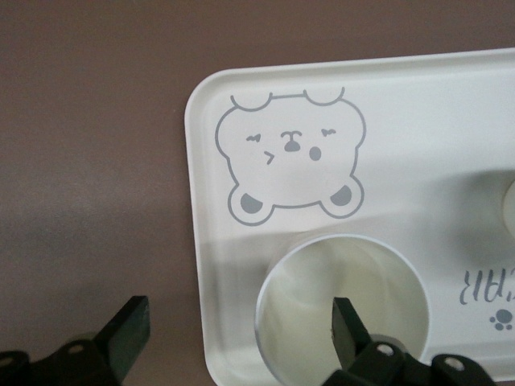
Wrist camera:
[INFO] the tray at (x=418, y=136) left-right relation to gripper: Right
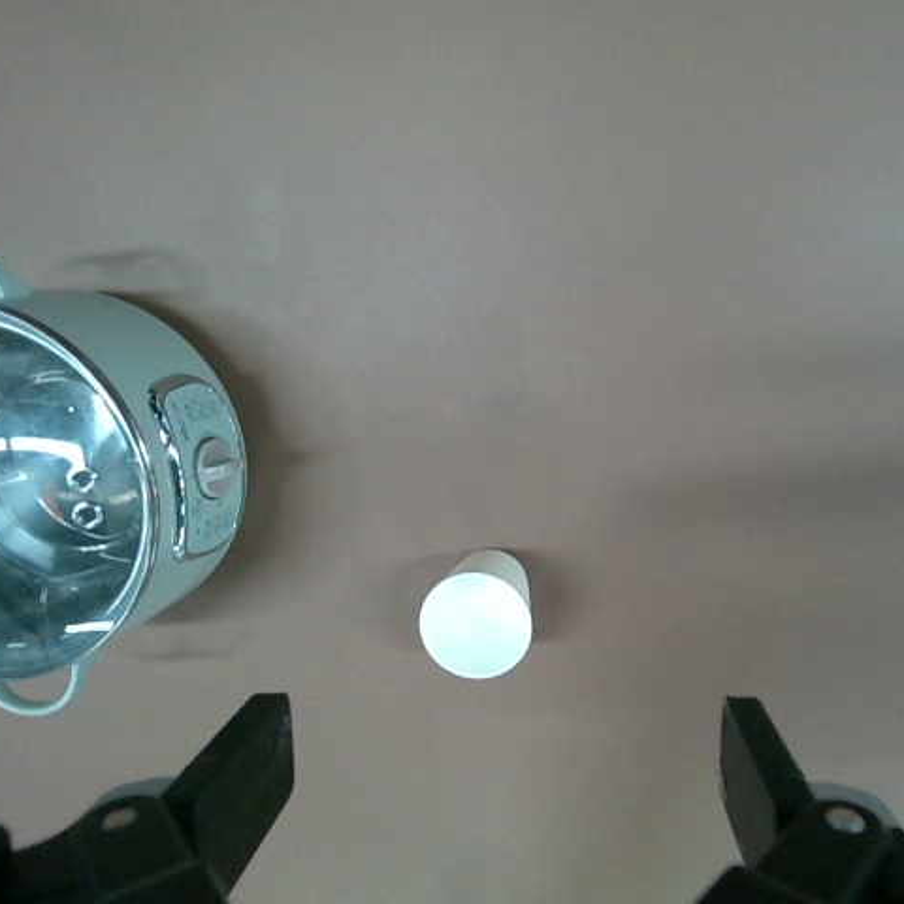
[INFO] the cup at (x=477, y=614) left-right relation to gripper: Left
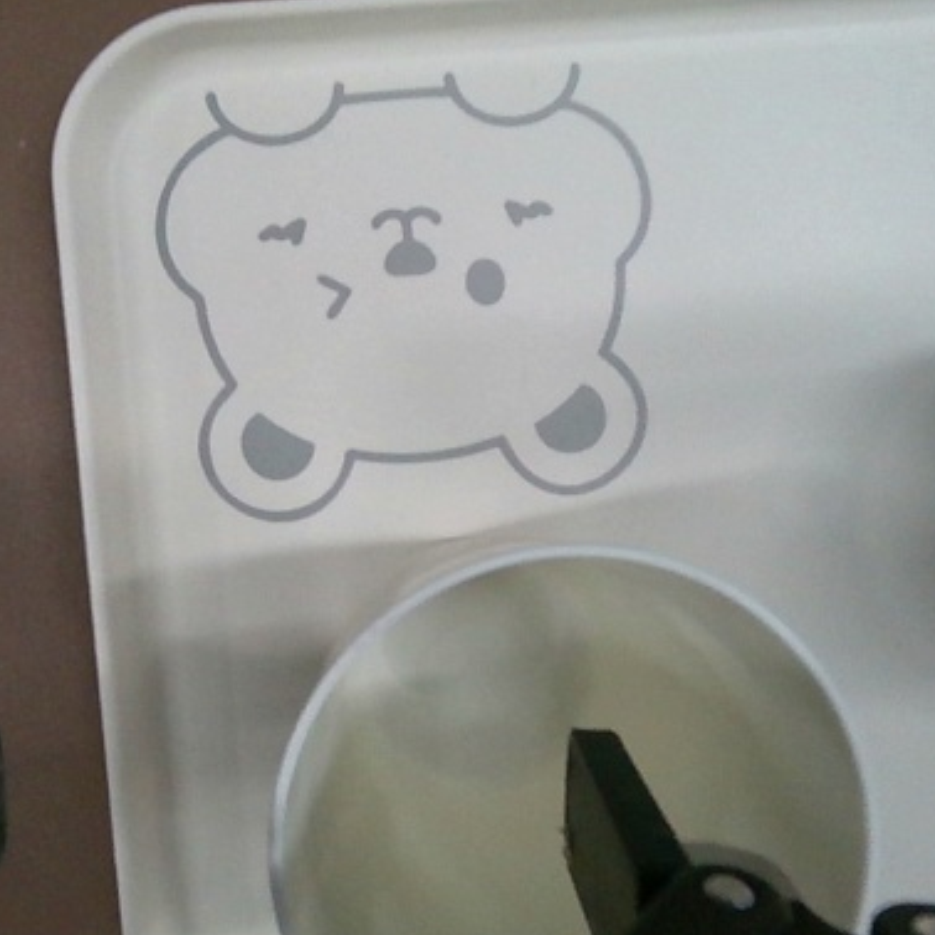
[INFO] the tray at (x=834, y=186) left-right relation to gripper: Right
